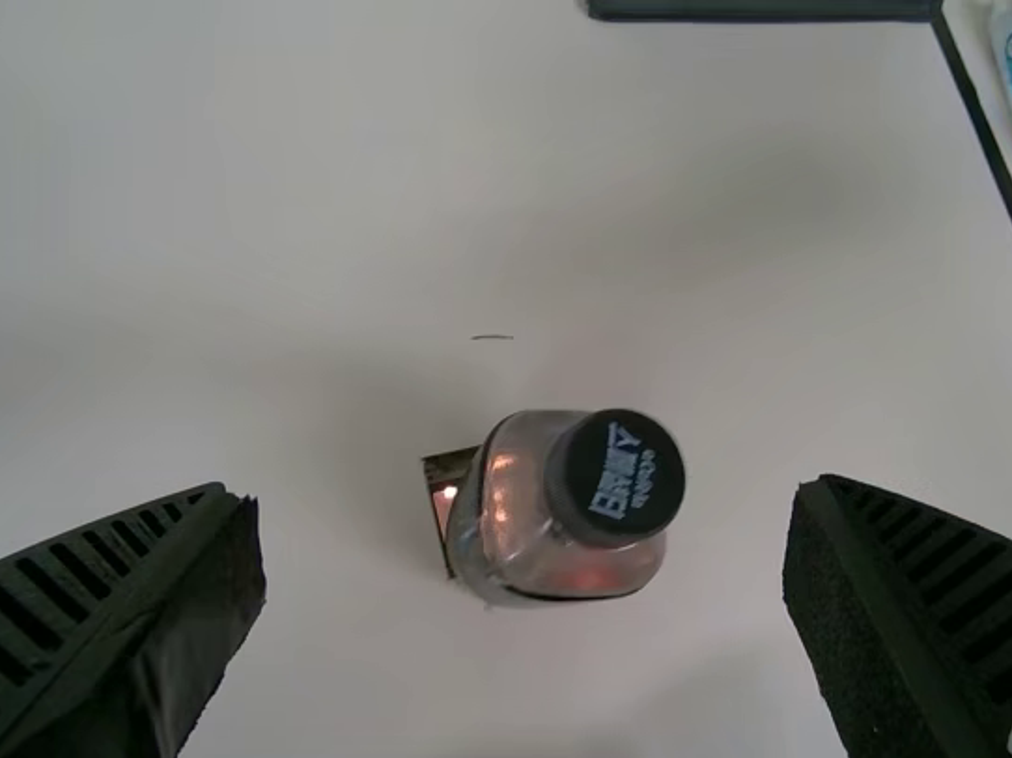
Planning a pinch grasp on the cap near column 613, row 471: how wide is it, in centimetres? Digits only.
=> 4.1
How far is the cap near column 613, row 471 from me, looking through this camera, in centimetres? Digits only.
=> 20.7
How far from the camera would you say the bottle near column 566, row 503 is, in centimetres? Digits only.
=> 20.3
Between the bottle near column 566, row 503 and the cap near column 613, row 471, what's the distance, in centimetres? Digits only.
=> 1.6
